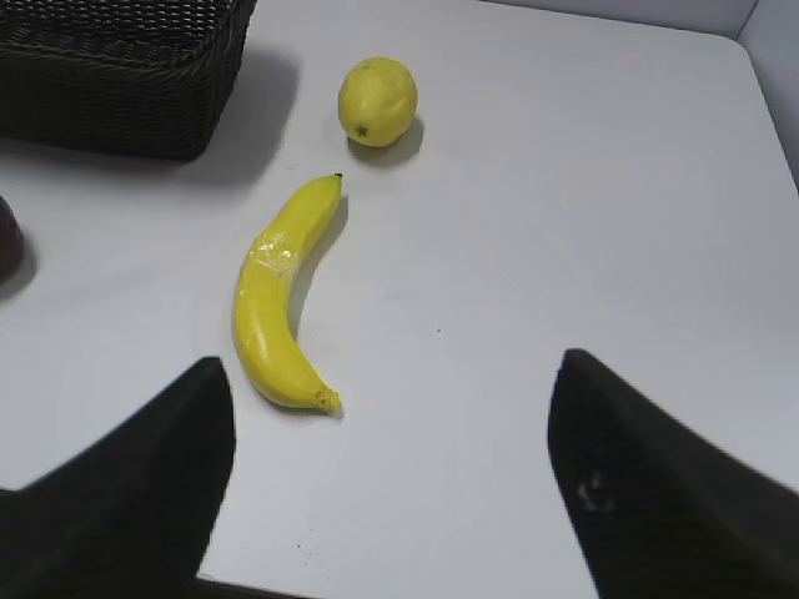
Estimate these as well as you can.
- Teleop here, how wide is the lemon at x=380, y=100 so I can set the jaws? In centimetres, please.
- around 6.0 centimetres
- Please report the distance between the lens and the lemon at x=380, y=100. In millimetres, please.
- around 454 millimetres
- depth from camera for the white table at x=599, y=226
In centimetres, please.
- around 44.3 centimetres
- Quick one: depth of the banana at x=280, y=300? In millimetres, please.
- around 375 millimetres
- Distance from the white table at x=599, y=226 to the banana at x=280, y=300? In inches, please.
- around 9.2 inches
